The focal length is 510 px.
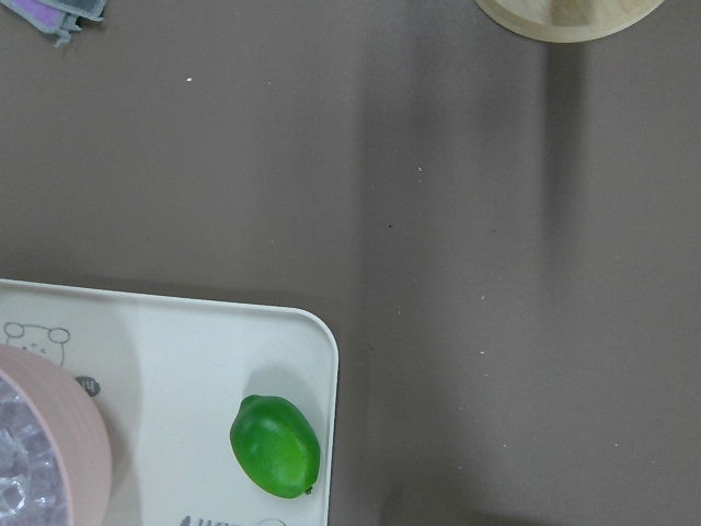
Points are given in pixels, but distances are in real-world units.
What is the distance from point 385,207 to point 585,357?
6.40 inches

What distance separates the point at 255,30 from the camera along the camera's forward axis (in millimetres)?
358

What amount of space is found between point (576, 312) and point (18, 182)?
424 millimetres

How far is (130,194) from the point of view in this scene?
0.380 m

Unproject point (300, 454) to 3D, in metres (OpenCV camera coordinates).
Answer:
(-0.032, 0.122, 0.320)

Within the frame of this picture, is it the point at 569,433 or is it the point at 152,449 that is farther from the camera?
the point at 152,449

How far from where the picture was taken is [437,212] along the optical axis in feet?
1.113

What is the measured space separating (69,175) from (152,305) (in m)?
0.121

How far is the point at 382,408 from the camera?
351 mm

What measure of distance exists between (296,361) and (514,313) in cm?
15.2

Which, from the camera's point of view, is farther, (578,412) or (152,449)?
(152,449)

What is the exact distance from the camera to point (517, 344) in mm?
333

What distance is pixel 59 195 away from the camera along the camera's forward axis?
0.391m

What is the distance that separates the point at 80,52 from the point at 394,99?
0.799ft

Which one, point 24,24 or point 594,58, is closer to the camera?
point 594,58

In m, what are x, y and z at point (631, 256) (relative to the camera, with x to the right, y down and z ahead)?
(0.176, -0.003, 0.318)

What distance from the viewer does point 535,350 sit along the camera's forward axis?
1.087ft

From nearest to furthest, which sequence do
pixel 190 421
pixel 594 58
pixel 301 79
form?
pixel 594 58, pixel 301 79, pixel 190 421

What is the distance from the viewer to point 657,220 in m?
0.315

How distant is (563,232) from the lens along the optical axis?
0.325 m

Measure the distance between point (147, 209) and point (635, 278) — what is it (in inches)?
13.40

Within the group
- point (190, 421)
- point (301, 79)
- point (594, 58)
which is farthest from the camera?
point (190, 421)

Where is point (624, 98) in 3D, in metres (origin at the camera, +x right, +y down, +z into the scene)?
(0.170, -0.102, 0.315)
